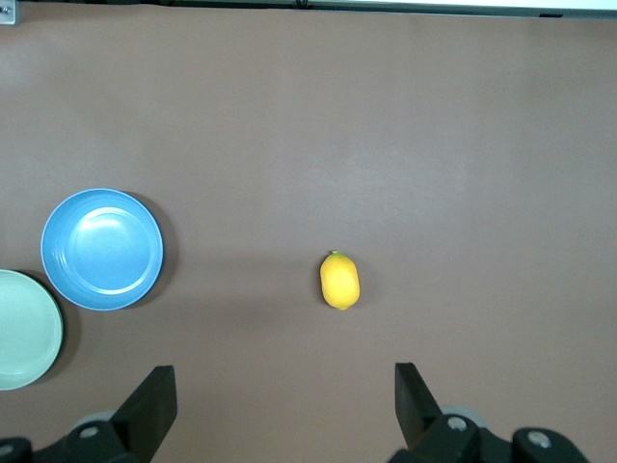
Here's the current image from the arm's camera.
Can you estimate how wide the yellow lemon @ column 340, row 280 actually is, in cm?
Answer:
6.1 cm or so.
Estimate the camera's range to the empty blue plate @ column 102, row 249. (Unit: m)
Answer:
Roughly 0.609 m.
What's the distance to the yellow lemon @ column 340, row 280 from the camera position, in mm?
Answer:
About 563 mm.
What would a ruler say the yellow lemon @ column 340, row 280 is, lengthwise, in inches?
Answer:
3.6 in end to end.
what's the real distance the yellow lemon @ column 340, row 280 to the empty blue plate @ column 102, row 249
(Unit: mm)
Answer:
My estimate is 393 mm.
